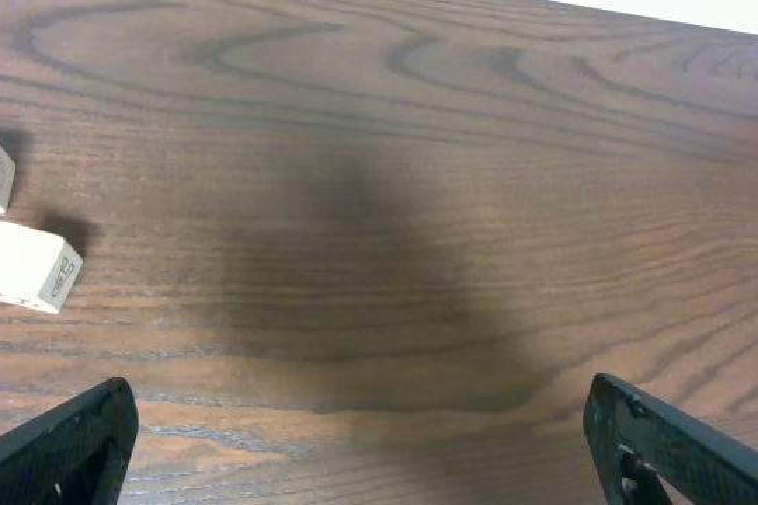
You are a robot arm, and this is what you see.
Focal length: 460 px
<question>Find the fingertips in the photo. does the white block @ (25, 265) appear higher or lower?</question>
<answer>higher</answer>
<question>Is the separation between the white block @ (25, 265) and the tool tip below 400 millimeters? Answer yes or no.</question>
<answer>yes</answer>
